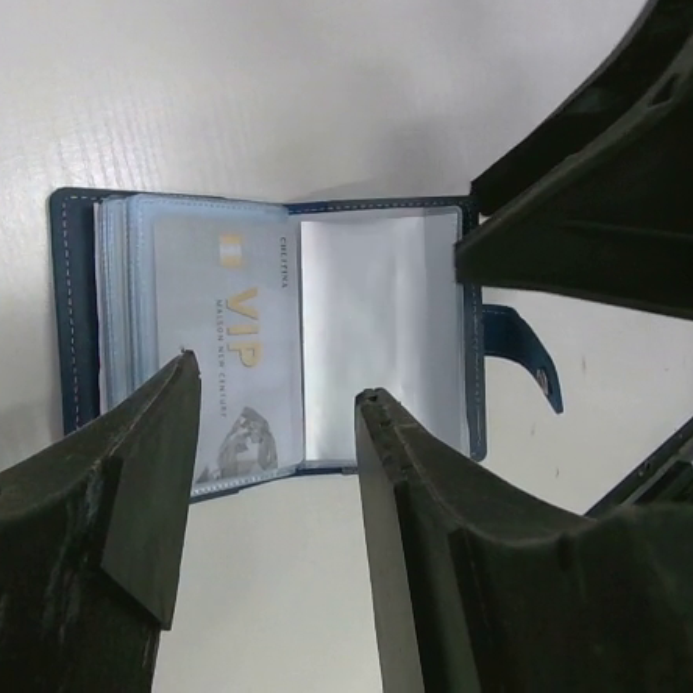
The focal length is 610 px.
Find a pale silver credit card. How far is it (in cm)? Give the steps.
Pixel: (227, 272)
Edges: (225, 219), (233, 478)
Size in the image = sqrt((233 - 225)^2 + (478 - 219)^2) = 259 px
True size: about 8.5 cm
Distance from the camera = focal length * true size / size in the image = 610 * 8.5 / 259 = 20.0 cm
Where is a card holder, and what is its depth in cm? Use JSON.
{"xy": [326, 225], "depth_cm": 22.7}
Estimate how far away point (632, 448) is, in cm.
40.0
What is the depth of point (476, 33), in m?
0.303
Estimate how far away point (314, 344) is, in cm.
22.3
